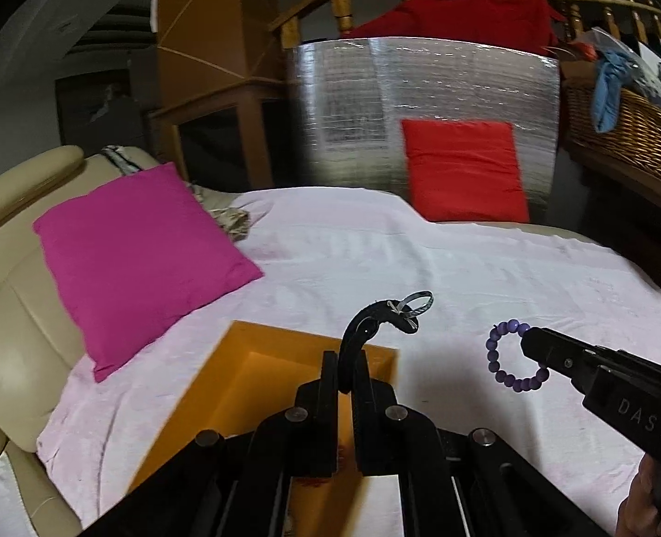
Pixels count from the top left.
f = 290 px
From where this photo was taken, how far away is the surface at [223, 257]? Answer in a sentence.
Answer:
I'd estimate 53.4 cm.
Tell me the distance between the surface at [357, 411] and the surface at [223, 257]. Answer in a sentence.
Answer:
I'd say 50.6 cm.
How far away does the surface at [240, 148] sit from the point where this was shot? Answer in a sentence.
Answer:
I'd estimate 88.6 cm.
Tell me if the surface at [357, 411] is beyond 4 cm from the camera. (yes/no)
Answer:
yes
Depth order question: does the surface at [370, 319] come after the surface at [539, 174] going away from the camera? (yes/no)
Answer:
no
